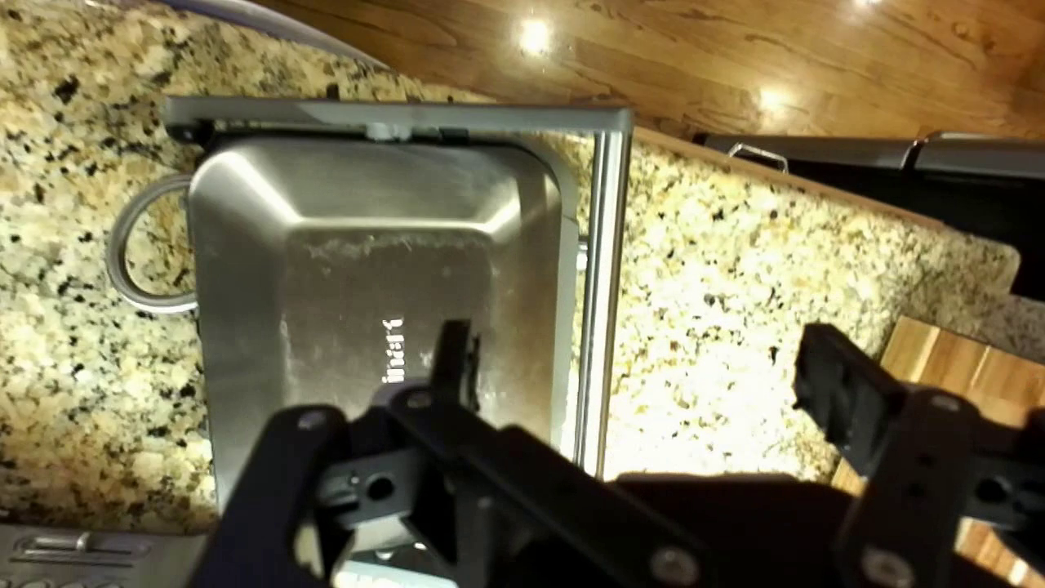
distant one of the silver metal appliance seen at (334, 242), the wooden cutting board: the wooden cutting board
